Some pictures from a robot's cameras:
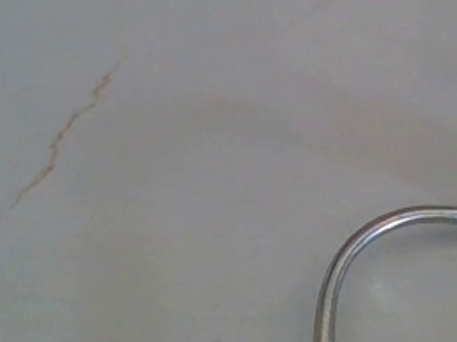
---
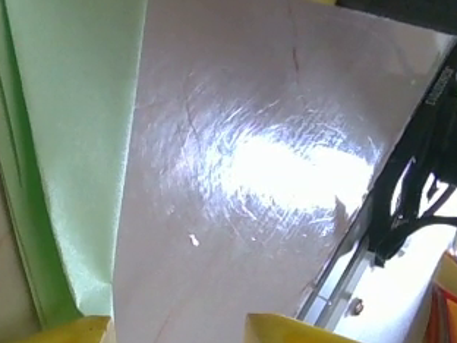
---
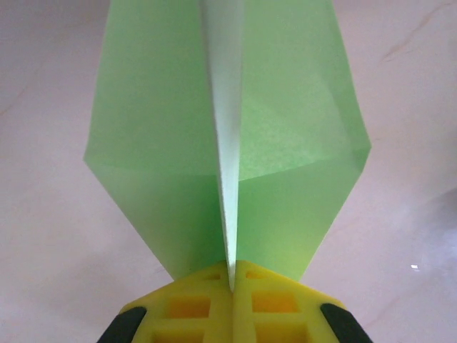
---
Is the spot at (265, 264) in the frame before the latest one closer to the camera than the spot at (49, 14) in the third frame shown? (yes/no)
No.
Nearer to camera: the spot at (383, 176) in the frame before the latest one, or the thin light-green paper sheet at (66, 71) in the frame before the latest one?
The thin light-green paper sheet at (66, 71) in the frame before the latest one.
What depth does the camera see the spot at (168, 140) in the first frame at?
About 21.6 cm.
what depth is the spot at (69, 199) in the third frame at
About 11.6 cm.
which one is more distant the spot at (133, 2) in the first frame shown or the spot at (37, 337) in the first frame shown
The spot at (133, 2) in the first frame shown.
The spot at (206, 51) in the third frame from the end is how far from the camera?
About 23.7 cm.
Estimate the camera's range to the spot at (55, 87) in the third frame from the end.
About 24.1 cm.
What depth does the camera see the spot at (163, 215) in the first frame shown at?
About 19.9 cm.
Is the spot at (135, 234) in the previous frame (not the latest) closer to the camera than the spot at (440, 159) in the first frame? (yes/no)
Yes.
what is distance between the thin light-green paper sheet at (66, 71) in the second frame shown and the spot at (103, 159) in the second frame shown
About 2.0 cm.
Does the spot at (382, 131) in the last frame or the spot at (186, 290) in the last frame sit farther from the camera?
The spot at (382, 131) in the last frame.
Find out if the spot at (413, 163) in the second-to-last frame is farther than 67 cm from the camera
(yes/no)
No.
